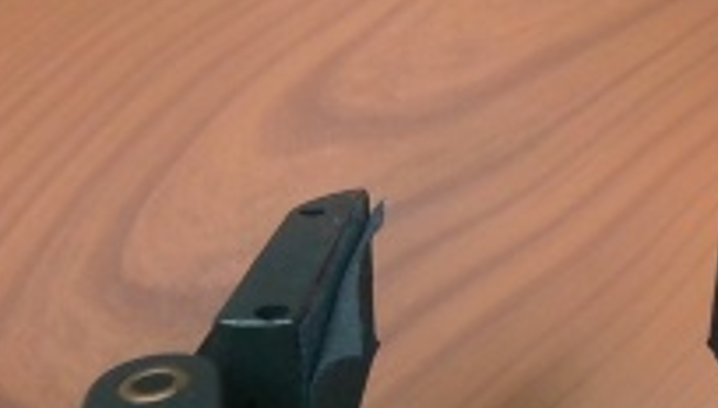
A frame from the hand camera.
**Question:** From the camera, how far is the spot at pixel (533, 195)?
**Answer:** I'd estimate 16.2 centimetres.

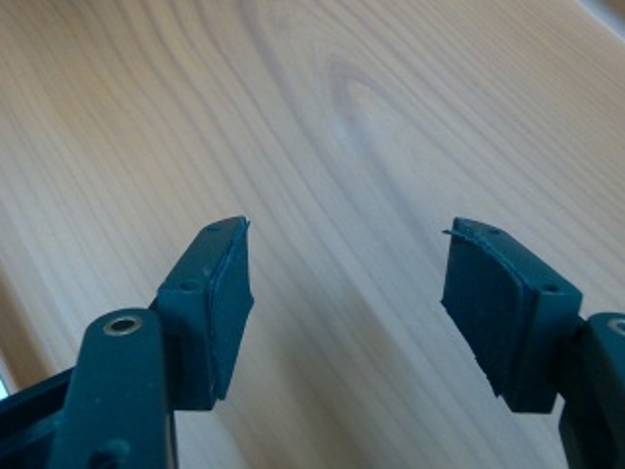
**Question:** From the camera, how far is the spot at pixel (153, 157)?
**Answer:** I'd estimate 14.9 centimetres.

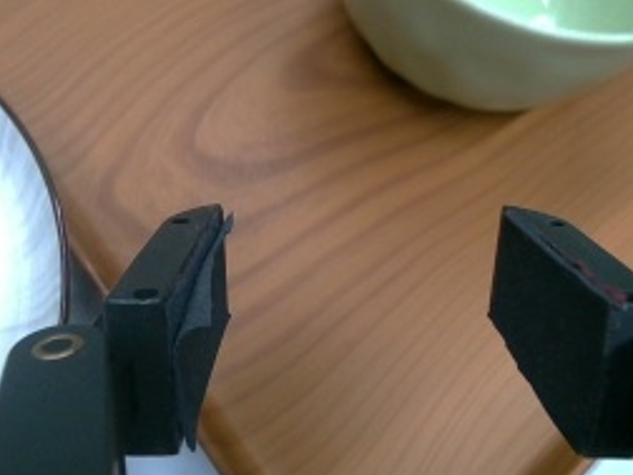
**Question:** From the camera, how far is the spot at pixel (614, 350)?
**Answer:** I'd estimate 7.2 centimetres.

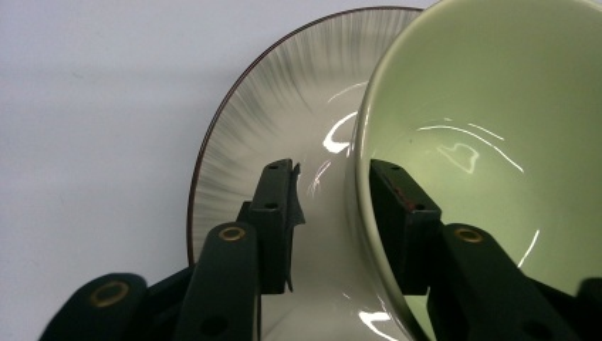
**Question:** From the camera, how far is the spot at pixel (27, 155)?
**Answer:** I'd estimate 12.3 centimetres.

